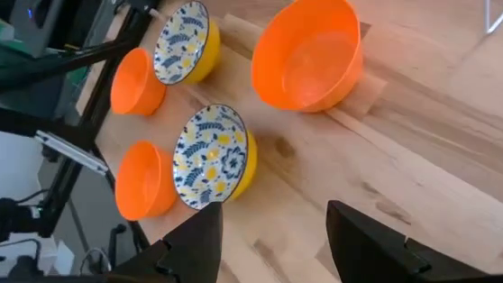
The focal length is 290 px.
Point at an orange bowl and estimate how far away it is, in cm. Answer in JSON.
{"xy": [132, 89], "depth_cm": 55.5}
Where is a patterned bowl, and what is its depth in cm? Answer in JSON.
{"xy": [215, 149], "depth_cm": 38.1}
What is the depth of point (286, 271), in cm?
30.5
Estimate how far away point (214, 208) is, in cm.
9.7
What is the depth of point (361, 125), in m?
0.281
